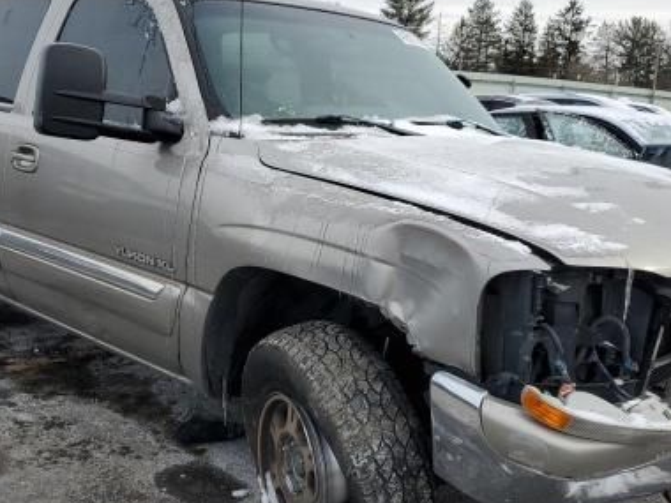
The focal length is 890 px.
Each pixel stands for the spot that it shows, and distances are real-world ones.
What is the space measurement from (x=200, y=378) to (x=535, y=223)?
1366 mm

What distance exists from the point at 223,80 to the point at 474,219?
129 centimetres

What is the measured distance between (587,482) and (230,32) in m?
2.09

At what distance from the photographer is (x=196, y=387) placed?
126 inches

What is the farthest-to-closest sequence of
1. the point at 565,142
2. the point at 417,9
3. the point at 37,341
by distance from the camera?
1. the point at 417,9
2. the point at 565,142
3. the point at 37,341

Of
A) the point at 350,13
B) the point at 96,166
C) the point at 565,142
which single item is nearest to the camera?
the point at 96,166

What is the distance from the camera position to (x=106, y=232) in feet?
11.1

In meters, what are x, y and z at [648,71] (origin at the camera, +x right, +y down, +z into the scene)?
(20.63, -11.86, 60.26)

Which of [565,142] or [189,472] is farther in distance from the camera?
[565,142]

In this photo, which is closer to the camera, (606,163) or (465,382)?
(465,382)

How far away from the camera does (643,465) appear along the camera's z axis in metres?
2.33

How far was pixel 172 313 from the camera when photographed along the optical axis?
3168mm

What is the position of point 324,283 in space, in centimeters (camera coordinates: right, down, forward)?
(-3, 9, 259)

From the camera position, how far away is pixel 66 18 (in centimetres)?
379

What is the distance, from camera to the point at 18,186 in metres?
3.79

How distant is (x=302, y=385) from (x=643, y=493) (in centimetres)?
96

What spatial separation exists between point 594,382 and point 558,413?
26 centimetres

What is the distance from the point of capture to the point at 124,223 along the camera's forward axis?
3.31 metres

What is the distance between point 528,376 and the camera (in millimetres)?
2265

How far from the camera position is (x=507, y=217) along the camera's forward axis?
93.3 inches

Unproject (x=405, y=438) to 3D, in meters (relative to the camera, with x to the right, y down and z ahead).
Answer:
(0.20, 0.53, 2.52)

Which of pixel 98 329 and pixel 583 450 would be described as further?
pixel 98 329

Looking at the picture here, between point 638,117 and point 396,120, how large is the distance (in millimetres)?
5316
